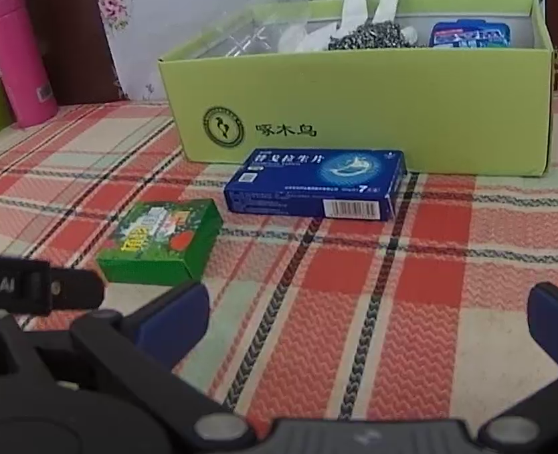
The light green carton located at (365, 115) — depth (cm)? A rough figure will do. Approximately 31 centimetres.
What is the distance between the camera and the pink flask located at (19, 51) (cm)? A rough figure will do. Approximately 55 centimetres.
How much distance separates the camera from the blue medicine box located at (317, 183) (cm)? A rough figure will do. Approximately 31 centimetres.
Which has the lower depth value, the spot at (399, 307) or the spot at (139, 255)? The spot at (399, 307).
Find the distance between the spot at (377, 221) and the camera. Report lengths in cm. A rough figure will do. Approximately 29 centimetres.
